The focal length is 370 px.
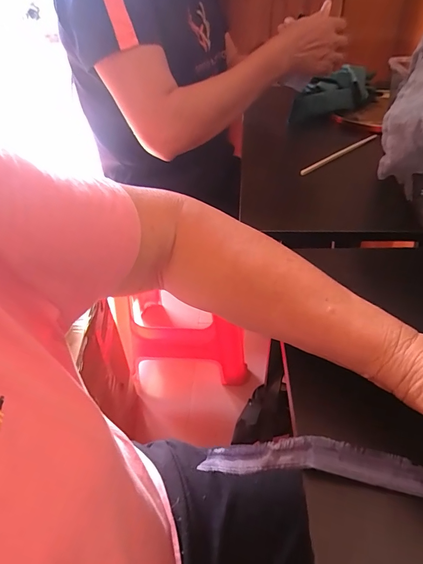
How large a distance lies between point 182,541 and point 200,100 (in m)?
0.533

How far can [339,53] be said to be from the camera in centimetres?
62.6

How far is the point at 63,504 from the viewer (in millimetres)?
191

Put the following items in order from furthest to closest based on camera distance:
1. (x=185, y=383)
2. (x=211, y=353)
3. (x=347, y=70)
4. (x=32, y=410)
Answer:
(x=185, y=383) → (x=211, y=353) → (x=347, y=70) → (x=32, y=410)

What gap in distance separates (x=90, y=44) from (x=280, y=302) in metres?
0.517

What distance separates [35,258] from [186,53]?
2.014 ft

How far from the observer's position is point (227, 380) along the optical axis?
1160 mm

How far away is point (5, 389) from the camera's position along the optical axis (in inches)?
7.30

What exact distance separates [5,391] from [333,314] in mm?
208

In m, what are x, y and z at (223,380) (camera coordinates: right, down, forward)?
(0.038, 0.311, 1.155)

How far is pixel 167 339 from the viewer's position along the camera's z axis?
1.099 meters

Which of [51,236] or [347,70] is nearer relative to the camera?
[51,236]

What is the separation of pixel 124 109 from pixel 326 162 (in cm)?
34.6

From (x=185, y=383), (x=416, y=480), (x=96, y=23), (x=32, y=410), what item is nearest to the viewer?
(x=32, y=410)

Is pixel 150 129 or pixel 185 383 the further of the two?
pixel 185 383

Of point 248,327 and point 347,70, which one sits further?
point 347,70

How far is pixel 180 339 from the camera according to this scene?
3.576ft

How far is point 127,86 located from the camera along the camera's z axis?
54.8cm

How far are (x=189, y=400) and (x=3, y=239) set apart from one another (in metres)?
1.119

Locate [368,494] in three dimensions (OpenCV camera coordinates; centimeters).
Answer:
(10.1, 13.7, 23.5)

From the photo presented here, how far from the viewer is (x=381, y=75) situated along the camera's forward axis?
961 mm

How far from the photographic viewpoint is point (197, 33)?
693 millimetres

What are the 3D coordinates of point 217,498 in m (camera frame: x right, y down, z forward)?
(0.006, 0.218, 0.368)
